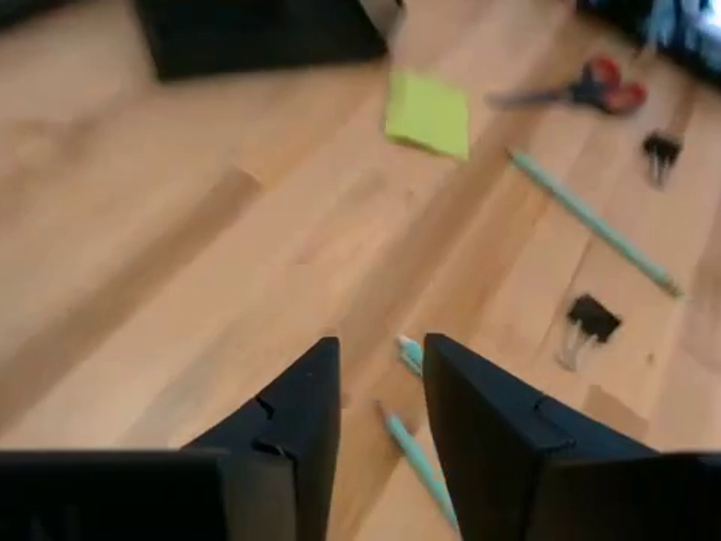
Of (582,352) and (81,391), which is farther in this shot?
(582,352)

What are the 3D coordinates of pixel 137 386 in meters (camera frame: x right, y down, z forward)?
(-0.122, 0.064, 0.260)

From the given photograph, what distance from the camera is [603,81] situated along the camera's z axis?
20.11 inches

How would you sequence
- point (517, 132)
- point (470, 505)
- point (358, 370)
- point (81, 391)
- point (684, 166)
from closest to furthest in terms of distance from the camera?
point (470, 505) < point (81, 391) < point (358, 370) < point (517, 132) < point (684, 166)

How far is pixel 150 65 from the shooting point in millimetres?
366

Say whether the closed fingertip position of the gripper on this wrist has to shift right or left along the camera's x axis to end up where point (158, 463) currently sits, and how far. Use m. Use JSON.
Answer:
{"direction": "left", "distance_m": 0.020}

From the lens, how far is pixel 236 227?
0.323 metres

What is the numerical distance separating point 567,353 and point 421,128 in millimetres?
212

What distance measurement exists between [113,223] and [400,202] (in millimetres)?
201

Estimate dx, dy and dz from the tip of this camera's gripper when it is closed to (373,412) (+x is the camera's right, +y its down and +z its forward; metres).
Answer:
(0.002, 0.065, 0.181)

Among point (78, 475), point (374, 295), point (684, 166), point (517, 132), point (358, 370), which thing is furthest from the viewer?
point (684, 166)

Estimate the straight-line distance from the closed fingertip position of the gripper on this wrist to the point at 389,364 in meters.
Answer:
0.203

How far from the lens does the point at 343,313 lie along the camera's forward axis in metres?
0.316

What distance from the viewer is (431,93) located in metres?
0.437

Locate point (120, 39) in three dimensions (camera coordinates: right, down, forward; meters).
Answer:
(-0.187, -0.180, 0.370)

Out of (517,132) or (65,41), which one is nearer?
(65,41)

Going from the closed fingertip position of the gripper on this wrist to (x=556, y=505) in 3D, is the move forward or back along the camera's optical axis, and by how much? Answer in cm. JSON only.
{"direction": "back", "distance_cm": 5.6}

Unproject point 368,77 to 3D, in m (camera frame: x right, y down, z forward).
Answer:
(0.007, -0.169, 0.428)

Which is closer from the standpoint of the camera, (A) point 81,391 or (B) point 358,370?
(A) point 81,391

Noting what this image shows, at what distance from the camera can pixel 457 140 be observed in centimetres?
42.0

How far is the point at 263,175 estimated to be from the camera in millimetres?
349

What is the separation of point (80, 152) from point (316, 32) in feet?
0.757

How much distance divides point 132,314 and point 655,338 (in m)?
0.374

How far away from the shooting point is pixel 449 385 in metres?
0.085

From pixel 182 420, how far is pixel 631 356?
1.032 feet

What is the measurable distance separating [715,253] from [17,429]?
21.33 inches

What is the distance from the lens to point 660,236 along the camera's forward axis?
0.436 metres
